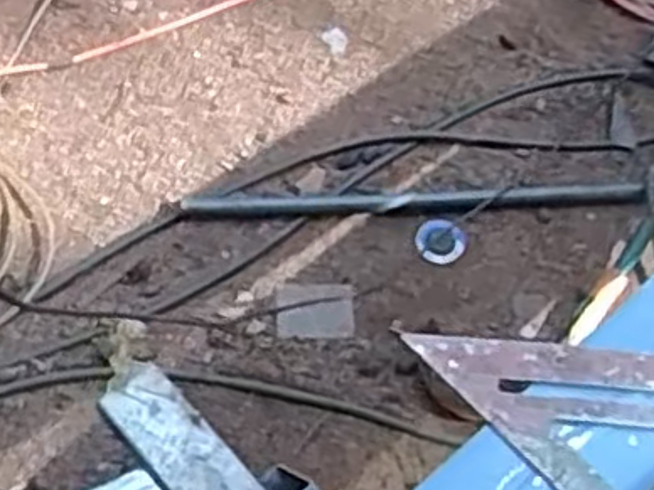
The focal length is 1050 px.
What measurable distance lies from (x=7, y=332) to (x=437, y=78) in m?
0.794

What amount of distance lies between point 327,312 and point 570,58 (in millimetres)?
645

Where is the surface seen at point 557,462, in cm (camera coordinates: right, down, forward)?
(14.3, 13.5, 66.4)

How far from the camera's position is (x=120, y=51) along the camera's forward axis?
1706 mm

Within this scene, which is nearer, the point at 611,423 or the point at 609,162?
the point at 611,423

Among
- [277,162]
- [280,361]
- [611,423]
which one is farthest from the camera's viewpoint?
[277,162]

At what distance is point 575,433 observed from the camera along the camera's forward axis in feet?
2.216

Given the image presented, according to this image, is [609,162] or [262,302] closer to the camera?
[262,302]

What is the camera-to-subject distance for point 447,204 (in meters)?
1.601

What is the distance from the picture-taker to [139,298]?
149.1 cm

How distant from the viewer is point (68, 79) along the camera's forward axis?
1680 millimetres

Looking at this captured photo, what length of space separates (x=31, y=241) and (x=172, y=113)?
0.308 m

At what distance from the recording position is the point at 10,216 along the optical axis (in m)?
1.538

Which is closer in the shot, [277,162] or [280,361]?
[280,361]

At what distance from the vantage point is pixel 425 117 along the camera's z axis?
66.46 inches

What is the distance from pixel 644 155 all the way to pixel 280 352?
67.5 centimetres

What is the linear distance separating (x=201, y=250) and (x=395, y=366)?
0.327 meters

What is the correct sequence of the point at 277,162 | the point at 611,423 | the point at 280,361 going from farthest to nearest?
the point at 277,162
the point at 280,361
the point at 611,423

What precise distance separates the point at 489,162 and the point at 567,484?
40.84 inches

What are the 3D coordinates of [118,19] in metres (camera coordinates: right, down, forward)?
(-0.349, -0.379, 1.738)

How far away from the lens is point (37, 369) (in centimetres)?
141.5

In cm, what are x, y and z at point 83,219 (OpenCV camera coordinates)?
(-36.0, -3.8, 154.5)

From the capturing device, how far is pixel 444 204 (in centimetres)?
159.8
